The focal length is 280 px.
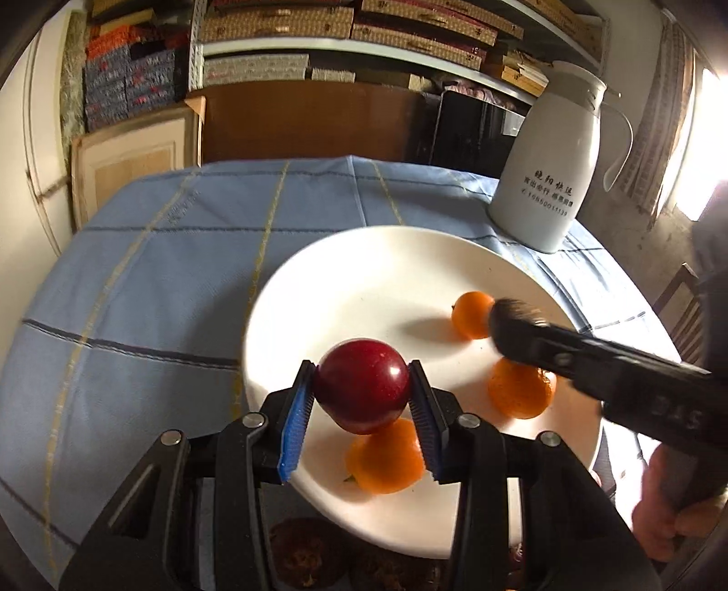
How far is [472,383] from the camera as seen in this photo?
0.175 meters

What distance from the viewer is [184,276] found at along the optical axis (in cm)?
21.5

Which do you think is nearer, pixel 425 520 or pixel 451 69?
pixel 425 520

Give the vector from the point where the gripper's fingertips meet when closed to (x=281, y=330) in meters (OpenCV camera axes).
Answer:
(-0.048, -0.016, 0.034)

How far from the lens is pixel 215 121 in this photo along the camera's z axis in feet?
2.450

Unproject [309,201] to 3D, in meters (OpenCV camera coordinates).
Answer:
(-0.065, -0.126, 0.338)

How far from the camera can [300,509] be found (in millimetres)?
113

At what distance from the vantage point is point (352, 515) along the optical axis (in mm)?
89

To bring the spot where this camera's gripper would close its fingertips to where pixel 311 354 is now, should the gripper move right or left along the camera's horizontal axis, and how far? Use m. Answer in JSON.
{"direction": "left", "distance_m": 0.030}

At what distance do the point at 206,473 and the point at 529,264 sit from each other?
384mm

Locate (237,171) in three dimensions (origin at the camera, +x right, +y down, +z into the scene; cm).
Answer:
(-19.7, -20.6, 38.5)

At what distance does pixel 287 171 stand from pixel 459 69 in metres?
0.937

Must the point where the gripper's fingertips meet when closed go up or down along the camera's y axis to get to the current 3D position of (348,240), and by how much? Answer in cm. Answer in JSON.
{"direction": "up", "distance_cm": 8.3}

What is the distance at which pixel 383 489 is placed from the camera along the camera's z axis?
0.103 metres

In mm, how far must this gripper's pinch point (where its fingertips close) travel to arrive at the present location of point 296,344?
56

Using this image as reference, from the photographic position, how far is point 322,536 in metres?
0.091

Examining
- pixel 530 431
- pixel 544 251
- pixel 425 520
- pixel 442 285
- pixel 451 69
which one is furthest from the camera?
pixel 451 69

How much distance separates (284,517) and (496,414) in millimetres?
143

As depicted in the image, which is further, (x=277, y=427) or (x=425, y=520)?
(x=425, y=520)

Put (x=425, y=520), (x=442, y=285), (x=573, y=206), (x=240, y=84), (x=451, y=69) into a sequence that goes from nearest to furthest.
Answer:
(x=425, y=520) → (x=442, y=285) → (x=573, y=206) → (x=240, y=84) → (x=451, y=69)

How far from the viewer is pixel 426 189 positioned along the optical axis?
0.420 meters

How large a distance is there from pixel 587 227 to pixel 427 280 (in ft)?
4.800

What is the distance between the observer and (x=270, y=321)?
6.30 inches

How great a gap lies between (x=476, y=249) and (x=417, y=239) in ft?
0.195

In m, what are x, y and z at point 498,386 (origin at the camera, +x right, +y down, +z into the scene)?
(0.083, 0.052, 0.148)

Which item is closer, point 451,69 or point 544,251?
point 544,251

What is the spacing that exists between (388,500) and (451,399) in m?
0.069
